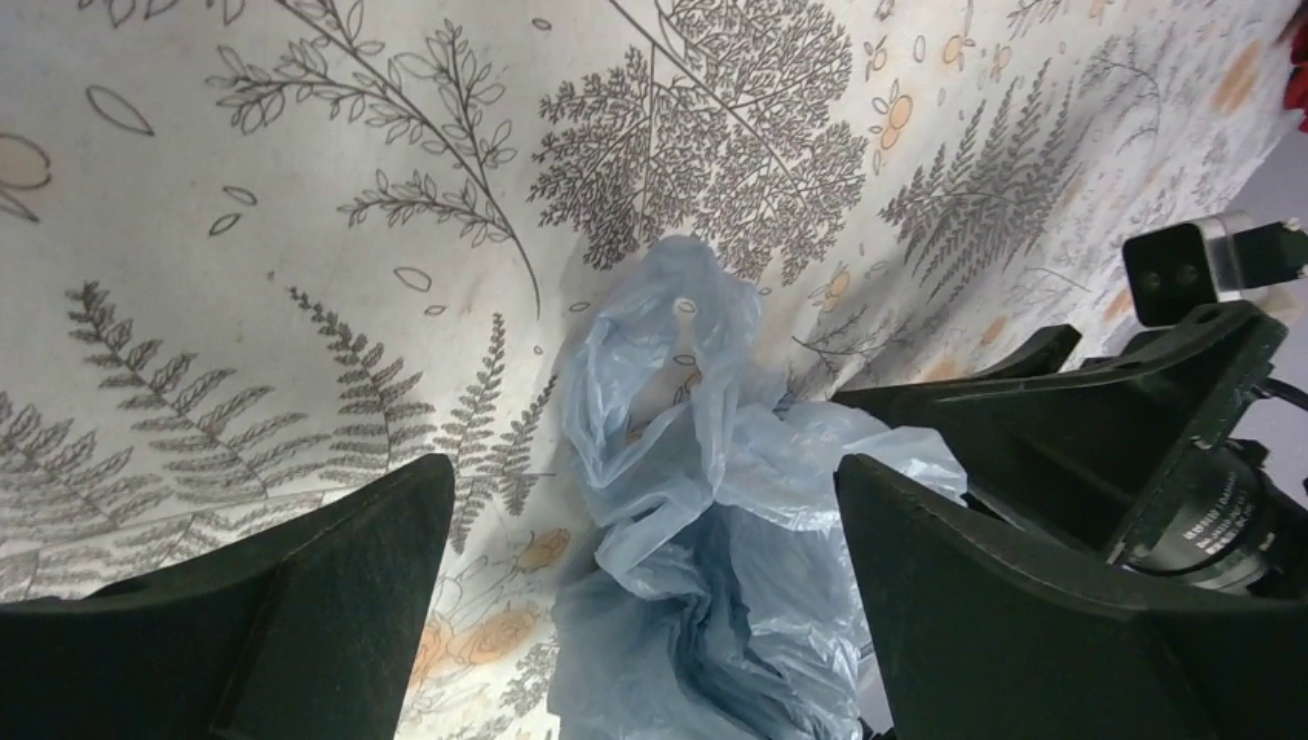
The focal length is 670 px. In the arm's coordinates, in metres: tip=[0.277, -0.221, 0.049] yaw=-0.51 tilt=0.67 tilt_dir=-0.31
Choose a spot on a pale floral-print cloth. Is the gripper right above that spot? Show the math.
Pale floral-print cloth: at (338, 191)
Spot straight below the gripper: (558, 370)
Gap right in the image ≈ -0.037 m
Gap up in the image ≈ 0.061 m
Image right, in the arm's axes = (cos(yaw), sin(yaw)) = (cos(-0.51), sin(-0.51)) = (0.873, -0.488)
Image up, in the arm's axes = (-sin(yaw), cos(yaw)) = (0.488, 0.873)
Move = gap right · image right + gap up · image up = -0.037 · (0.873, -0.488) + 0.061 · (0.488, 0.873) = (-0.003, 0.071) m
New position = tip + move = (0.277, -0.221) + (-0.003, 0.071) = (0.274, -0.150) m
Length of the move = √((-0.003)² + 0.071²) = 0.071 m
Lined up (within 0.02 m)? 0.071 ≥ 0.02, so no
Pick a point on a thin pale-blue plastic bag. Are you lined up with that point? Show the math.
Thin pale-blue plastic bag: at (710, 623)
Spot straight below the gripper: (558, 370)
Gap right in the image ≈ 0.012 m
Gap up in the image ≈ -0.073 m
Image right, in the arm's axes = (cos(yaw), sin(yaw)) = (cos(-0.51), sin(-0.51)) = (0.873, -0.488)
Image up, in the arm's axes = (-sin(yaw), cos(yaw)) = (0.488, 0.873)
Move = gap right · image right + gap up · image up = 0.012 · (0.873, -0.488) + (-0.073) · (0.488, 0.873) = (-0.025, -0.070) m
New position = tip + move = (0.277, -0.221) + (-0.025, -0.070) = (0.252, -0.291) m
Length of the move = √((-0.025)² + (-0.070)²) = 0.074 m
Lined up (within 0.02 m)? 0.074 ≥ 0.02, so no
